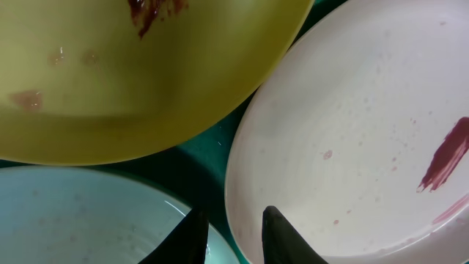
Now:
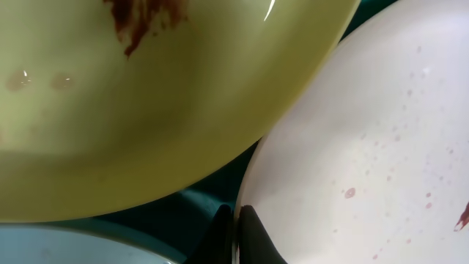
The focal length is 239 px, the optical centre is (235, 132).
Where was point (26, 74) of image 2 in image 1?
[61, 51]
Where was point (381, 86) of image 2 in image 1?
[351, 63]
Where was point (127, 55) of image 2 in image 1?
[140, 36]
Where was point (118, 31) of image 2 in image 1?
[133, 17]
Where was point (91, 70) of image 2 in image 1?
[111, 48]
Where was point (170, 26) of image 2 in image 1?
[174, 12]
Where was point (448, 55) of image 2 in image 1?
[408, 37]
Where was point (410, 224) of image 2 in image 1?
[378, 185]
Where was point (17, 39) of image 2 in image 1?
[55, 23]
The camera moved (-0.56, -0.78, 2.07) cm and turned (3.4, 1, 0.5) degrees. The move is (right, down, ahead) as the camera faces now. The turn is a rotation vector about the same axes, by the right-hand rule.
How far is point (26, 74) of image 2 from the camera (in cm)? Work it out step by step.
In image 1: (61, 51)
Lens distortion: small
With the camera's turn undone = (61, 51) rotated by (-3.4, -1, -0.5) degrees = (57, 67)
Shift in x = 57 − 26 = 31 px
Pixels from centre = 57 − 235 = -178 px
Depth = (focal length × move right − pixels from centre × move ahead) / shift = (239 × (-0.56) − (-178) × 2.07) / 31 = (-133.84 − (-368.46)) / 31 = 234.62 / 31 = 7.6 cm
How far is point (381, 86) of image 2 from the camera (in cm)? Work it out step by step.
In image 1: (351, 63)
Lens distortion: small
With the camera's turn undone = (351, 63) rotated by (-3.4, -1, -0.5) degrees = (344, 78)
Shift in x = 344 − 381 = -37 px
Pixels from centre = 344 − 235 = 109 px
Depth = (focal length × move right − pixels from centre × move ahead) / shift = (239 × (-0.56) − 109 × 2.07) / (-37) = (-133.84 − 225.63) / (-37) = -359.47 / (-37) = 9.7 cm
